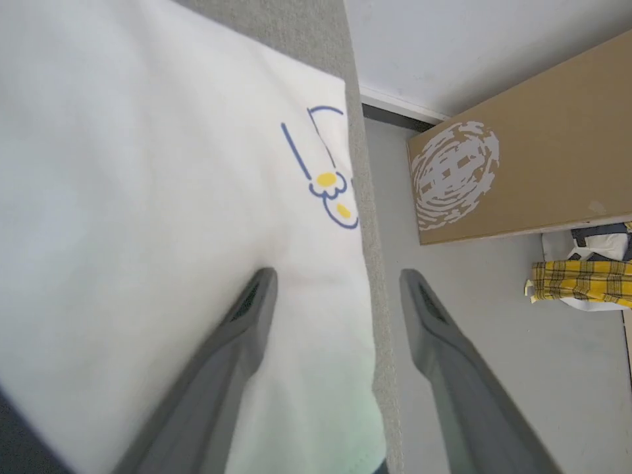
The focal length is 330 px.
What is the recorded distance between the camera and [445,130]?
0.627 m

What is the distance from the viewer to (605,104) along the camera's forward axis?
39.9 cm

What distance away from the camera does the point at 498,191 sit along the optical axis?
1.762 ft

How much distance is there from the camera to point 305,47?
17.6 centimetres

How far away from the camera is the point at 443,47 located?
0.473 metres

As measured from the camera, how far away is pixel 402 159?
691mm

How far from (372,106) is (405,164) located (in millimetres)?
143

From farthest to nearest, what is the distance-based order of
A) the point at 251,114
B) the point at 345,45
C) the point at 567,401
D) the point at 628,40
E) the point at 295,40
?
the point at 567,401, the point at 628,40, the point at 345,45, the point at 295,40, the point at 251,114

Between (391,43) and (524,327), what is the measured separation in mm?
762

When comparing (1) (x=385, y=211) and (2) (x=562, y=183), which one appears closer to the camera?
(2) (x=562, y=183)

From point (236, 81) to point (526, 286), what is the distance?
0.947 meters

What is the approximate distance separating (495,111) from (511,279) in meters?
0.469

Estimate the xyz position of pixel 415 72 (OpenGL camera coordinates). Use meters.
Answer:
(0.169, 0.281, -0.539)

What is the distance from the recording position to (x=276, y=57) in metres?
0.160

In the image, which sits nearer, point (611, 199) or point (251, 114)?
point (251, 114)

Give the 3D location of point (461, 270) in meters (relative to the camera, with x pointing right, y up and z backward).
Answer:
(0.331, -0.076, -0.722)

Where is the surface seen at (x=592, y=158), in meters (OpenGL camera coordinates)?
(0.383, 0.109, -0.416)

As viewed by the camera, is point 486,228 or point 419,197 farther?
point 419,197

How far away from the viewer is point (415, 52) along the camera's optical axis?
0.486 meters

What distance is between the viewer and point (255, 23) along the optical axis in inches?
6.17

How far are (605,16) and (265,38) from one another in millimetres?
516

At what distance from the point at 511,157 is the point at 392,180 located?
0.224 meters

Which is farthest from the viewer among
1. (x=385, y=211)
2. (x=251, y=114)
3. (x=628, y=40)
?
(x=385, y=211)
